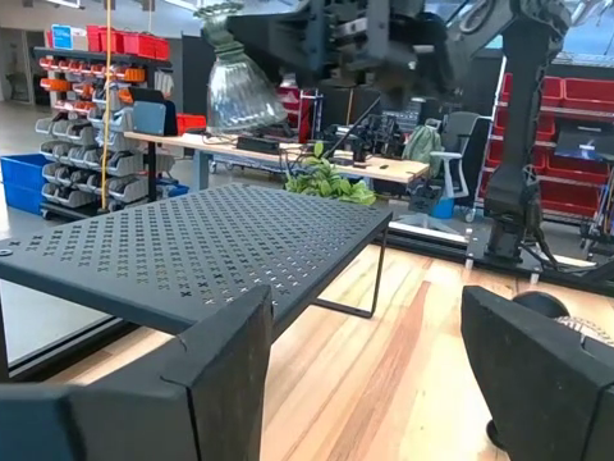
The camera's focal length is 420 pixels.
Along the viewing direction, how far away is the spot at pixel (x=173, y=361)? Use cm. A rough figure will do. It's 7 cm away.
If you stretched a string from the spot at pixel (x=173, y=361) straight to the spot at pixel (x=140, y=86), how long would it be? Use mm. About 2977 mm apart.
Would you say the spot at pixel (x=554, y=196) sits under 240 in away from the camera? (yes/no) yes
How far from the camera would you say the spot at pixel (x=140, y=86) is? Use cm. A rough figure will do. I'd say 269 cm.
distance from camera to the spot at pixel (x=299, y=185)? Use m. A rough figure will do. Maybe 0.64 m.
